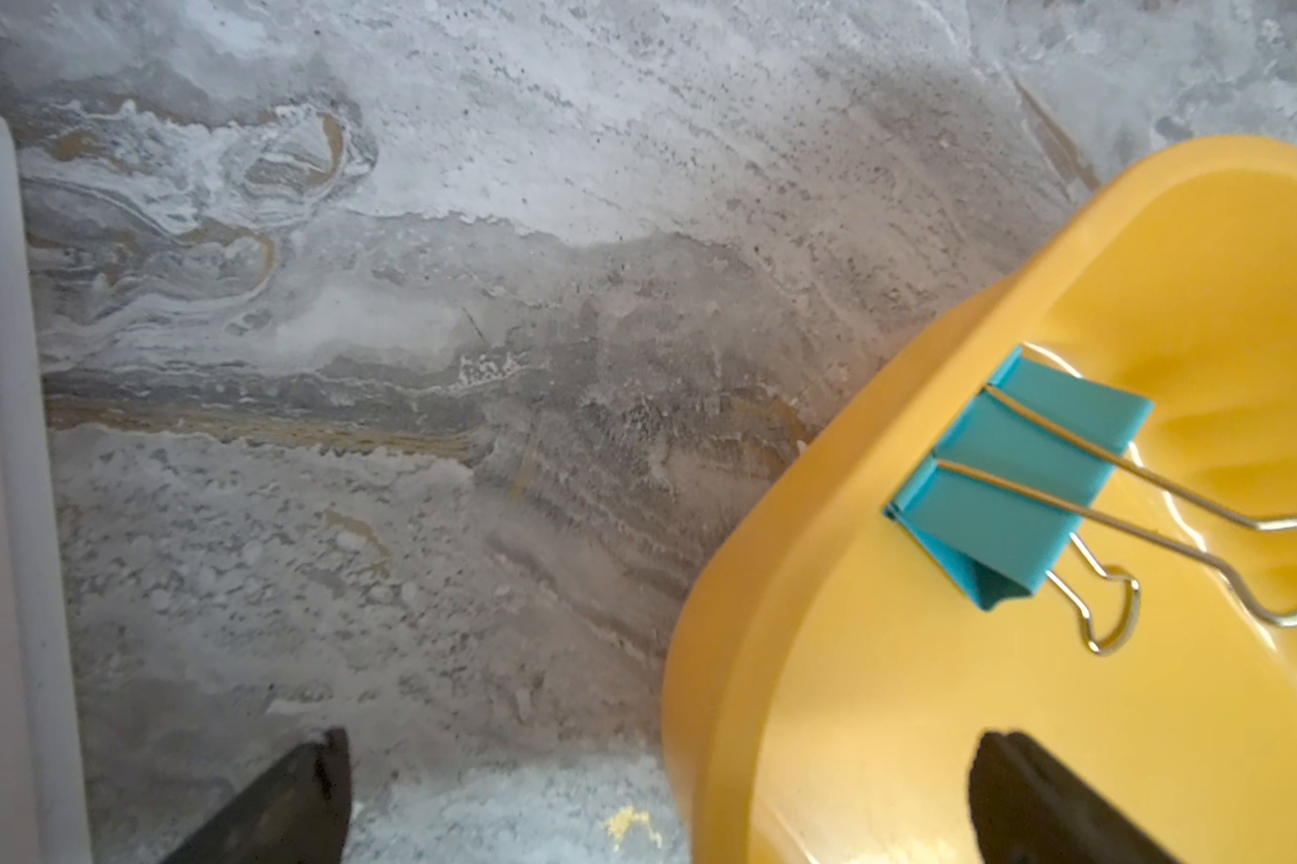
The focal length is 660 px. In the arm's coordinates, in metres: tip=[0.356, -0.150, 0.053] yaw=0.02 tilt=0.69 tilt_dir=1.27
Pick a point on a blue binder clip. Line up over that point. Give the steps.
Blue binder clip: at (995, 500)
Where the gripper would land: (666, 751)
Offset right in the picture ≈ 0.072 m
Offset up in the picture ≈ 0.033 m
Picture right, in the arm's axes = (cos(yaw), sin(yaw)) = (cos(0.02), sin(0.02)) = (1.000, 0.020)
Picture up, in the arm's axes = (-sin(yaw), cos(yaw)) = (-0.020, 1.000)
Move = offset right × picture right + offset up × picture up = 0.072 × (1.000, 0.020) + 0.033 × (-0.020, 1.000) = (0.071, 0.034) m
Goal = tip + move = (0.356, -0.150) + (0.071, 0.034) = (0.427, -0.116) m
Distance to move = √(0.071² + 0.034²) = 0.079 m
Lined up before moving (within 0.02 m)? 0.079 ≥ 0.02, so no
